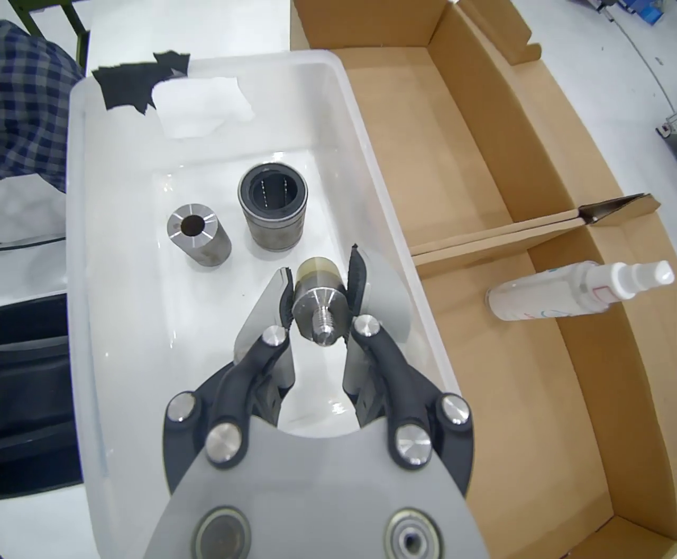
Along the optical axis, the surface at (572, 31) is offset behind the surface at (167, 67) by 170cm.
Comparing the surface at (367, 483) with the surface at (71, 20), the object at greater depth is the surface at (71, 20).
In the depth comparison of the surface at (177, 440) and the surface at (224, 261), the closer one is the surface at (177, 440).
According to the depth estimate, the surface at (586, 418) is 25cm from the camera.
